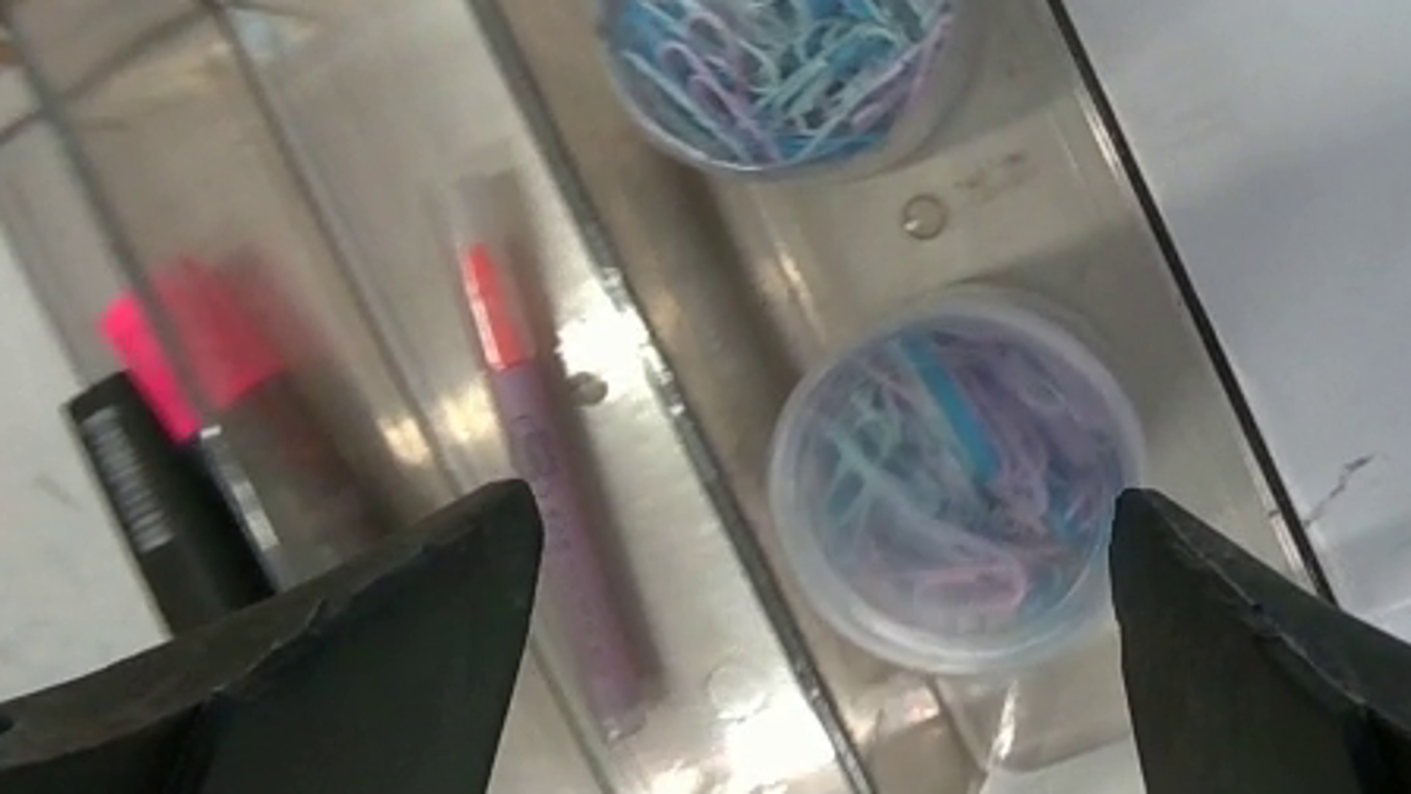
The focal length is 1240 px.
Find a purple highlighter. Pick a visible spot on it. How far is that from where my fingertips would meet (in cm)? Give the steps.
Where the fingertips would meet: pixel (818, 516), depth ≈ 14.9 cm
Purple highlighter: pixel (609, 650), depth ≈ 26.8 cm
Forward = object depth − fingertip depth = 26.8 − 14.9 = 11.9 cm
Right of the fingertips ≈ -5.0 cm
Down from the fingertips ≈ 4.4 cm
Straight-line distance = √(forward² + right² + down²) = √(11.9² + (-5.0)² + 4.4²) = 13.6 cm
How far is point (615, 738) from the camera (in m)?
0.273
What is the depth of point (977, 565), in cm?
20.3
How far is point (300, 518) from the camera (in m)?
0.255
